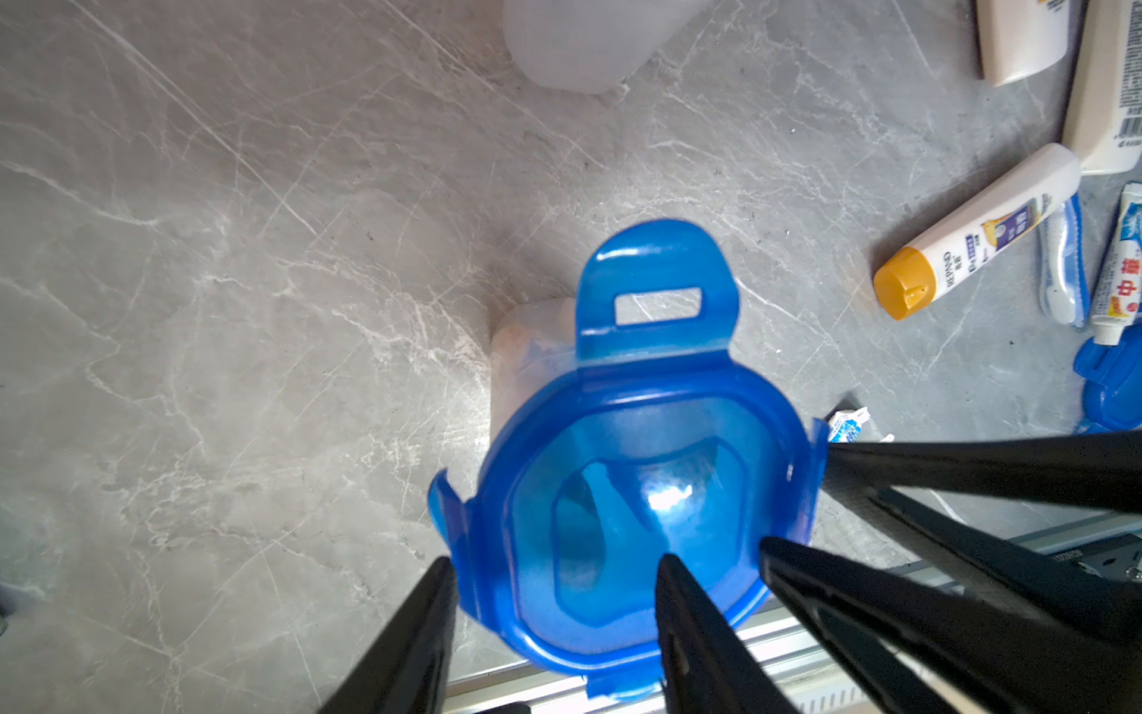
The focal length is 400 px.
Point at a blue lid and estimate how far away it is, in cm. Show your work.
Pixel: (660, 454)
Endpoints: (520, 653), (729, 356)
Span in the image = sqrt((729 - 520)**2 + (653 - 356)**2) = 363 px
Physical span ~ 8.0 cm
Depth = focal length * physical span / span in the image = 400 * 8.0 / 363 = 8.8 cm
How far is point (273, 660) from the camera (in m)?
0.255
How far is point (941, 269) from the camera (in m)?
0.238
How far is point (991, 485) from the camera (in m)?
0.086
